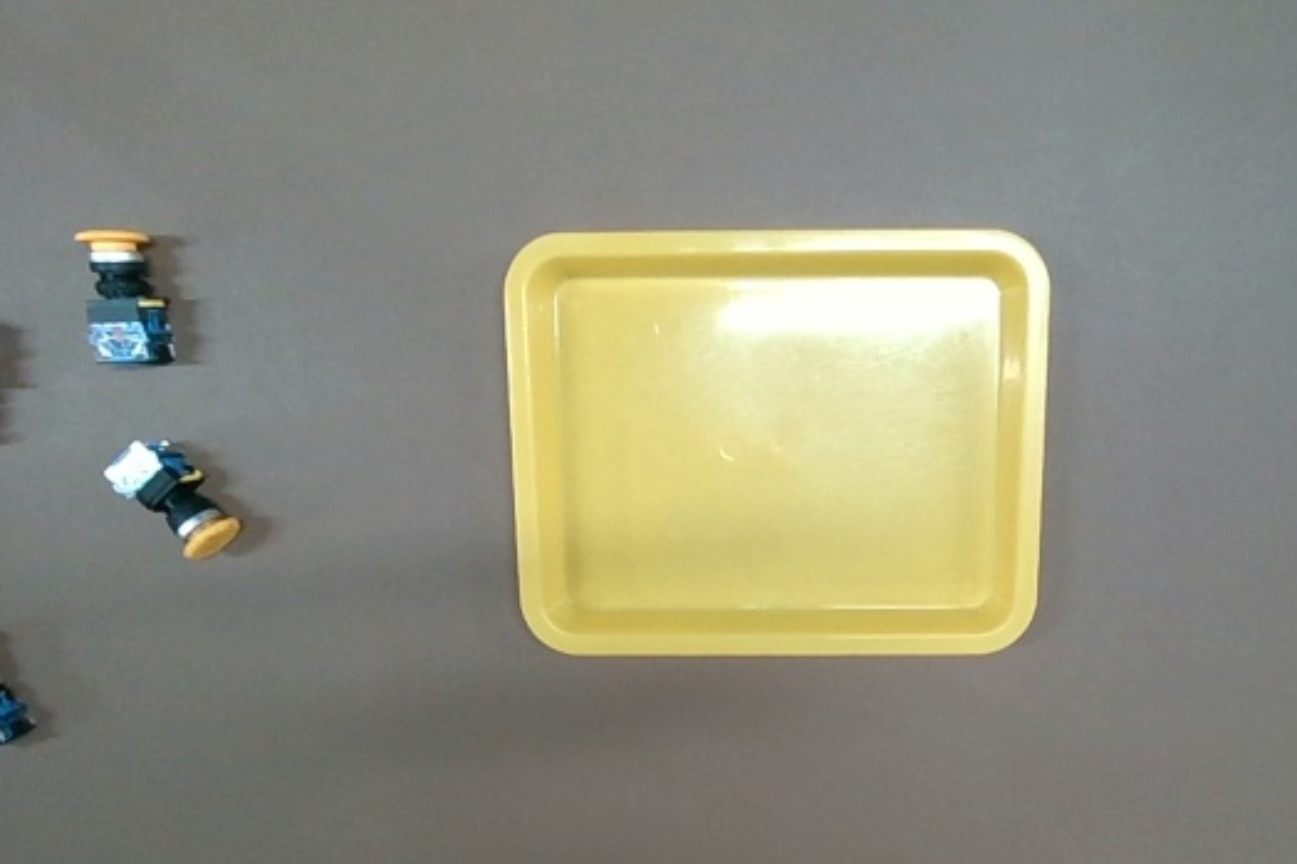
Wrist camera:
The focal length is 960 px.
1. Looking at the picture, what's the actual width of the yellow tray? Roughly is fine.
Roughly 328 millimetres
